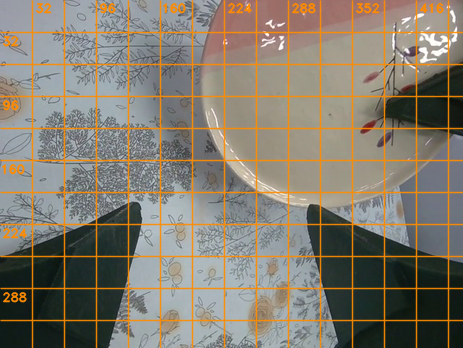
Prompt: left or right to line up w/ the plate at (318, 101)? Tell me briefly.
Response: The plate at (318, 101)? right.

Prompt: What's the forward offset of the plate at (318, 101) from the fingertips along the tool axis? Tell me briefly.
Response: Approximately 10.6 centimeters.

